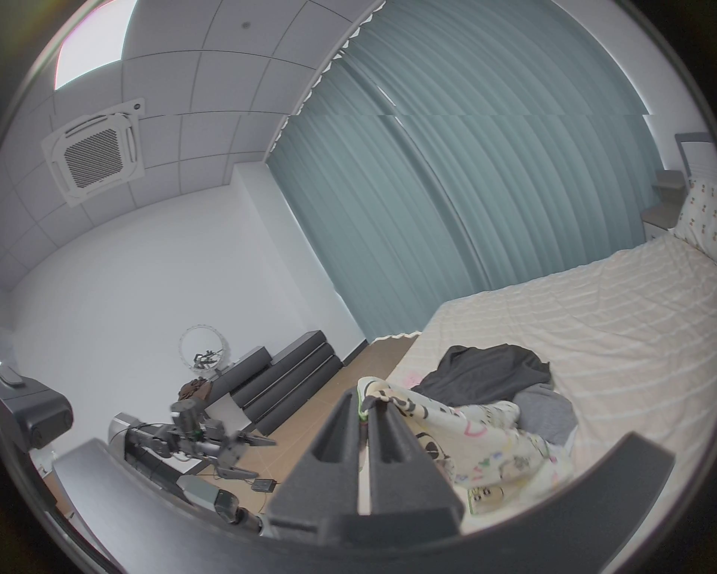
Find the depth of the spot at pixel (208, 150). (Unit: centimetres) 151.3 cm
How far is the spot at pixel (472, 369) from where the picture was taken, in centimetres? 52.3 cm
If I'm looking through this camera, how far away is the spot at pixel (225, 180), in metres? 2.154 m
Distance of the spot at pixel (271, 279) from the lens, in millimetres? 2334 mm
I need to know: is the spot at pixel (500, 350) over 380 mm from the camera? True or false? true
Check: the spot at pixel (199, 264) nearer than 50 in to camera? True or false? false
